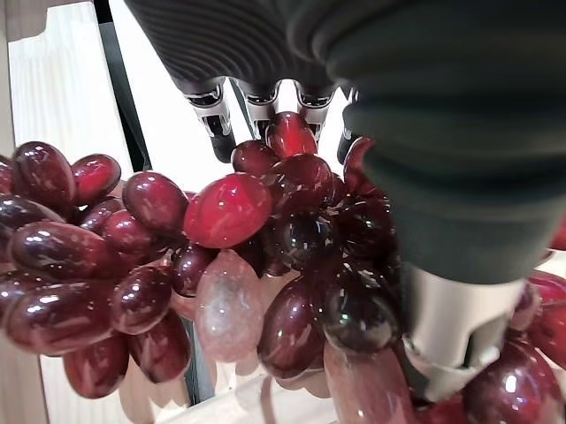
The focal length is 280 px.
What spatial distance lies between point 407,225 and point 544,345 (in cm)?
6.6

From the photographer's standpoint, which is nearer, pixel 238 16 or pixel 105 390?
pixel 238 16

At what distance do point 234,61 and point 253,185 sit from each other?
0.04m

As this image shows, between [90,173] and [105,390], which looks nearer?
[105,390]

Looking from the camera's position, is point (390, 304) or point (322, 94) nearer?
point (390, 304)

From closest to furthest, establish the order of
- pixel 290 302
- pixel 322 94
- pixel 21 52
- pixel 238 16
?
pixel 238 16
pixel 290 302
pixel 322 94
pixel 21 52

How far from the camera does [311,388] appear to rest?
0.11m

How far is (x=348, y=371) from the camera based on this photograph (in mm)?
81

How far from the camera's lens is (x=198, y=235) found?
0.09 m

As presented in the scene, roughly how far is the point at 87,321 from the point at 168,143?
0.389ft

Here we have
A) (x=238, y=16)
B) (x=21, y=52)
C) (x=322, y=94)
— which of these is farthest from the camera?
(x=21, y=52)

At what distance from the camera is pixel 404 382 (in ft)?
0.27

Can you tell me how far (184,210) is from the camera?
0.10 metres

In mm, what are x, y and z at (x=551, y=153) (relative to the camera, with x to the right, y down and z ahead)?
(43, -12, 45)

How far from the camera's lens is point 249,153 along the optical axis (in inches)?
5.26

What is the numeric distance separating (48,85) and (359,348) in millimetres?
229

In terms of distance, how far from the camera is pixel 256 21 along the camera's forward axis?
0.07m

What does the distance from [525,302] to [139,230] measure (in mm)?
127

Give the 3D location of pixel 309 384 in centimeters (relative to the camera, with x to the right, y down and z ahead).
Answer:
(0.9, 6.3, 11.3)

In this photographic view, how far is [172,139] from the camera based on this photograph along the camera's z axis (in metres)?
0.17

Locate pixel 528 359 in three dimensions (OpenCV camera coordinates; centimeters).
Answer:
(6.7, 3.7, 7.8)

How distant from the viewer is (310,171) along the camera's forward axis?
0.11 meters

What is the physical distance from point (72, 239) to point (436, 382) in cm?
12.1
